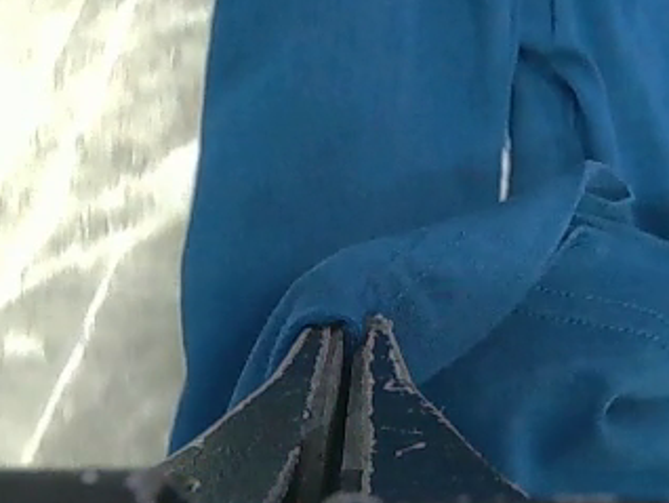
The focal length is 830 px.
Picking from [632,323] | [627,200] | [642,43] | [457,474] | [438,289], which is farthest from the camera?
[642,43]

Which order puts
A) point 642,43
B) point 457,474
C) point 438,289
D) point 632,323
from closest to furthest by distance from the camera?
point 457,474
point 438,289
point 632,323
point 642,43

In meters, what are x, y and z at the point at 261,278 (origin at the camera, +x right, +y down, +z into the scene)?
(-0.017, 0.007, 0.201)

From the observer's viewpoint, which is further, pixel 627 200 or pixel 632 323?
pixel 627 200

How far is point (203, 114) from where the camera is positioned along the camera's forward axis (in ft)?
0.677

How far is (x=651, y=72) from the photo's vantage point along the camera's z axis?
0.249 meters

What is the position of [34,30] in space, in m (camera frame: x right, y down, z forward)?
(-0.070, -0.052, 0.196)

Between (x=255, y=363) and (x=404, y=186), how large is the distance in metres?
0.065

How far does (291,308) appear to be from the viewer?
6.43 inches

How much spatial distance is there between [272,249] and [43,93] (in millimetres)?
65

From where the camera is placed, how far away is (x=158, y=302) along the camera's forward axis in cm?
20.8

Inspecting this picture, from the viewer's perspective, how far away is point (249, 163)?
203 millimetres

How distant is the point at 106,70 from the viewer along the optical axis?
0.202 meters

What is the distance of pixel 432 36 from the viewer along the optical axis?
0.219m

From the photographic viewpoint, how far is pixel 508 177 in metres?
0.234

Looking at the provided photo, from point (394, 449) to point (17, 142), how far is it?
143 mm

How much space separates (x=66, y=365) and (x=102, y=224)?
3.5 centimetres

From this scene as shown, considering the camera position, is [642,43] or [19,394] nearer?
[19,394]

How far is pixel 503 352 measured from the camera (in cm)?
18.0

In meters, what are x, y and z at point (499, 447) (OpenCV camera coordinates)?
(0.037, 0.043, 0.182)

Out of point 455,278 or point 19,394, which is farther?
point 19,394

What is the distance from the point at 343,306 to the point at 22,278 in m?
0.086

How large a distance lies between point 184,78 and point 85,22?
0.087 feet
